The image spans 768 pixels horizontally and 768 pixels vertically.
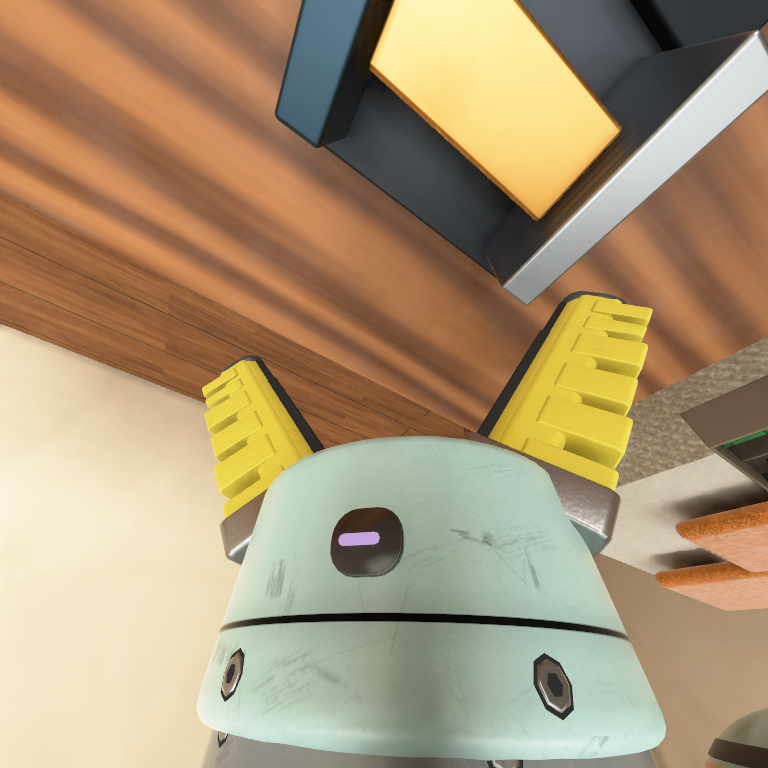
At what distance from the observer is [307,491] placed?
4.5cm

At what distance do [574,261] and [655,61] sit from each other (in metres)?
0.08

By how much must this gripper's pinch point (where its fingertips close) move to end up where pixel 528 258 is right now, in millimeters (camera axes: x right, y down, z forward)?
(62, -50, 19)

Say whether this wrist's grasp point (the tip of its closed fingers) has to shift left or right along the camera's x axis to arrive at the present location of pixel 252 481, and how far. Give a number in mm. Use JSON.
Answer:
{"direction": "left", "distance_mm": 42}

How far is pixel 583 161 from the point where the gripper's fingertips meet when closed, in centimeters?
11.3

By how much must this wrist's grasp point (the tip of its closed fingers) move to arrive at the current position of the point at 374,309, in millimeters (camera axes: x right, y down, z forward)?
(-16, -55, 134)

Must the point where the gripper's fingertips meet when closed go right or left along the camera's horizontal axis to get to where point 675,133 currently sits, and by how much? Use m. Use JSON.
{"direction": "right", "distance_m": 0.097}

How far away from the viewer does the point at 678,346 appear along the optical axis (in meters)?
0.25

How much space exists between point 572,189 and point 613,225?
0.03m

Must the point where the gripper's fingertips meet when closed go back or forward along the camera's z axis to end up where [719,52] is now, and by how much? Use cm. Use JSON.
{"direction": "back", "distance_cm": 2.4}

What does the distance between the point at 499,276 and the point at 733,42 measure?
9.4 cm

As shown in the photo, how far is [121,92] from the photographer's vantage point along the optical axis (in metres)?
0.17

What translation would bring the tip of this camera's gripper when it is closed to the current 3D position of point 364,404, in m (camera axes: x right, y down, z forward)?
(-0.109, 0.117, 1.343)

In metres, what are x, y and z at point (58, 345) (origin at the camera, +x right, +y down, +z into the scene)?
(-1.549, -0.183, 1.344)

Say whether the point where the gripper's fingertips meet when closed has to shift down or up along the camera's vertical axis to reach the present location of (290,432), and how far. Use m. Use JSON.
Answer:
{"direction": "down", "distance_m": 0.025}

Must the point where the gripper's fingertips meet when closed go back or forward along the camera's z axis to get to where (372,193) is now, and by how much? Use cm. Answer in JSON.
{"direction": "forward", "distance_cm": 7.4}

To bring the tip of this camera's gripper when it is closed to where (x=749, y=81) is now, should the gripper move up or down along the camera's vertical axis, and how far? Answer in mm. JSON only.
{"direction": "up", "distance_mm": 87}

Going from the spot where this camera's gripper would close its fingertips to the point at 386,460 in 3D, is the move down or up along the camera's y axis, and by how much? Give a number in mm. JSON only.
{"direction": "down", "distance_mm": 23}

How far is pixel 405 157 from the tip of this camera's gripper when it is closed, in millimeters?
127

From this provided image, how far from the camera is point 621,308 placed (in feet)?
0.27
